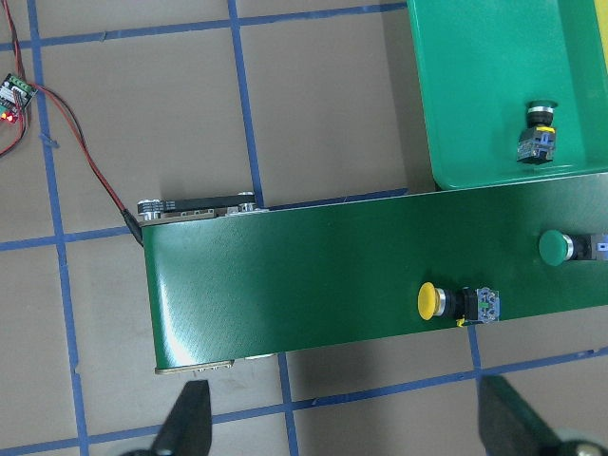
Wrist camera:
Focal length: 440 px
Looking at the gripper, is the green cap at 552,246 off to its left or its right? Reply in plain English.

Right, I think.

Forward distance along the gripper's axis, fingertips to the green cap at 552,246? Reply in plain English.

Close to 32.0 centimetres.

